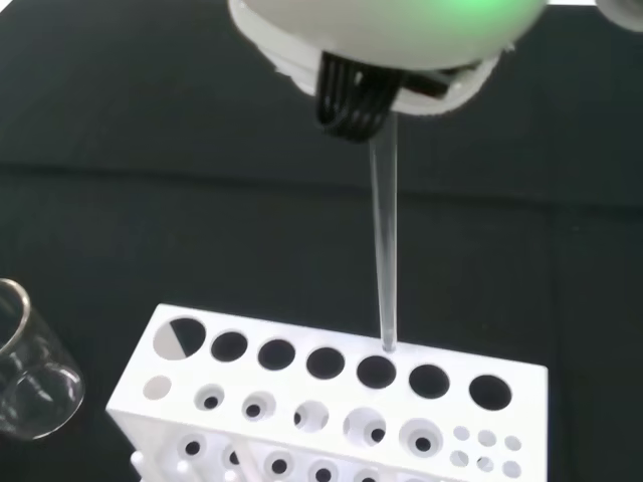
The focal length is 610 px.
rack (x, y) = x=332, y=406
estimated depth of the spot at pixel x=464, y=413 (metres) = 0.32
